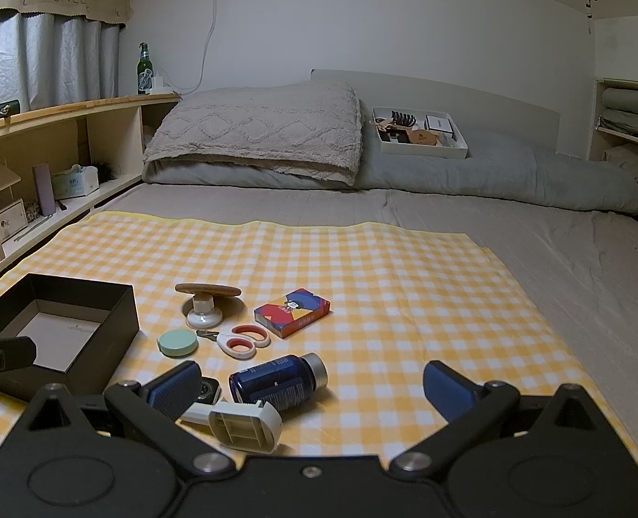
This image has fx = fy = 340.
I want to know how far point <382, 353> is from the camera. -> 41.6 cm
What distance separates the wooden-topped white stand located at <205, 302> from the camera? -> 45.4 cm
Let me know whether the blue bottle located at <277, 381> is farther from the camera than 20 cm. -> yes
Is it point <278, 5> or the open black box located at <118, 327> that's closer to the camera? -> the open black box located at <118, 327>
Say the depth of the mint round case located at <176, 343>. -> 39.9 cm
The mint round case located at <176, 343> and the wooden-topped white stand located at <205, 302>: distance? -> 7.5 cm
